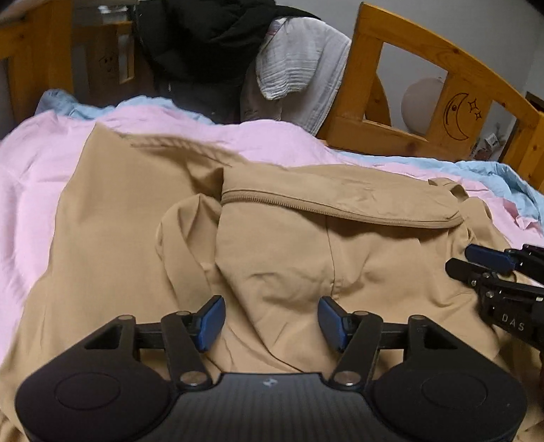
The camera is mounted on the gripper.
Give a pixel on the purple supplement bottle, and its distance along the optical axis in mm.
I don't see a purple supplement bottle.
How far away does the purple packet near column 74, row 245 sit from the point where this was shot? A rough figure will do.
This photo doesn't show any purple packet.
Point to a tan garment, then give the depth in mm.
column 289, row 248, 149 mm
